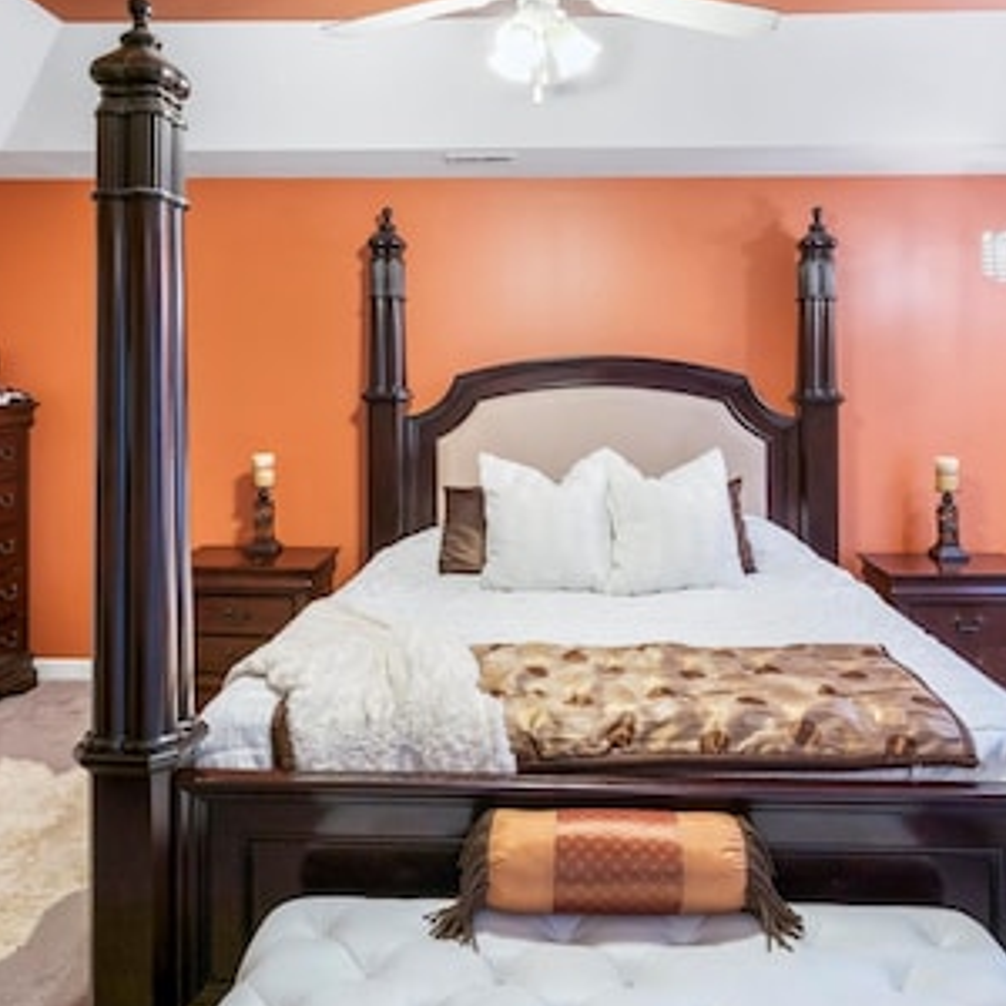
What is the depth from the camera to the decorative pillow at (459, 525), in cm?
384.6
